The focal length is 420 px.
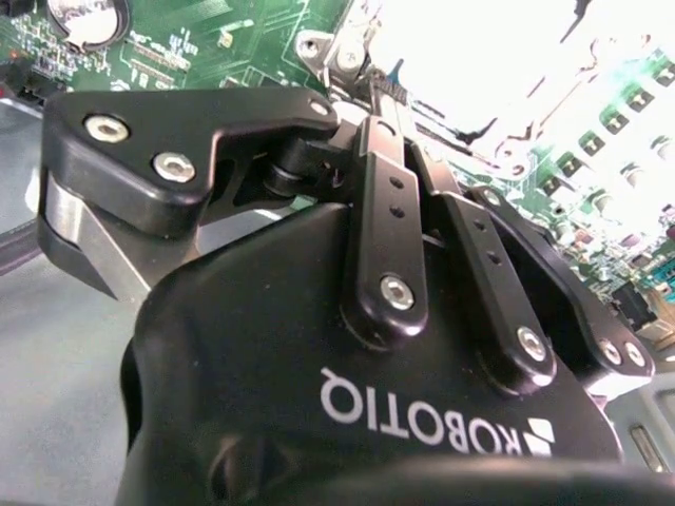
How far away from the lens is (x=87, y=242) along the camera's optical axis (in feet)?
0.250

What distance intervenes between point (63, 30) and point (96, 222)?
0.099 m

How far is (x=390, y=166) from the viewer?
0.095 metres

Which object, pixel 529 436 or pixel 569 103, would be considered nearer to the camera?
pixel 529 436

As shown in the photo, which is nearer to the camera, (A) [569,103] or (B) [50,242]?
(B) [50,242]

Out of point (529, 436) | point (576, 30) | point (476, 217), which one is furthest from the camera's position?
point (576, 30)

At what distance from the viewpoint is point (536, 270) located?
98mm

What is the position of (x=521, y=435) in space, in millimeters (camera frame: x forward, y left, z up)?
(63, -28, -28)

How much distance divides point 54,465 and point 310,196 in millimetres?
82

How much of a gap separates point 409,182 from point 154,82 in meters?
0.106

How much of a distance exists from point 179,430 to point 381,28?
0.413ft

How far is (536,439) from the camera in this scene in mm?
63

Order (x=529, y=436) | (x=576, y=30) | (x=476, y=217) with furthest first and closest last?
1. (x=576, y=30)
2. (x=476, y=217)
3. (x=529, y=436)

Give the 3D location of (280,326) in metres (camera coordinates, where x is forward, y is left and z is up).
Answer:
(0.060, 0.008, -0.011)

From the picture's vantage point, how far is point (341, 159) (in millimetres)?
105

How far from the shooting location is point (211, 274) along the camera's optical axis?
0.062 meters

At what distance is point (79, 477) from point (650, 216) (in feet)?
0.741

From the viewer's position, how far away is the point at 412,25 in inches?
5.05

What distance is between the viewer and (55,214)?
7.6 centimetres

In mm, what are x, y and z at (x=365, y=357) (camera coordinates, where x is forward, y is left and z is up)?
(62, -4, -16)

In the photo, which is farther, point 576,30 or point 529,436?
point 576,30

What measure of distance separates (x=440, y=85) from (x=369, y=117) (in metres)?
0.045

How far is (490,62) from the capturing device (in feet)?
0.442
